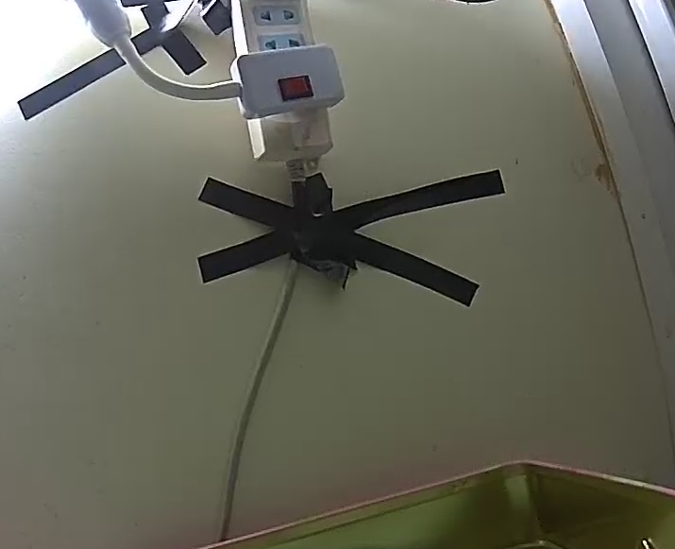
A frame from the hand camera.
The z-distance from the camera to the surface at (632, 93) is 20 inches.
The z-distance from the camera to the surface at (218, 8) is 19 inches.
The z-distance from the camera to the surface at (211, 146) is 20 inches.
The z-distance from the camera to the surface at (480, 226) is 21 inches.
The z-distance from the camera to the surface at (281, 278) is 19 inches.
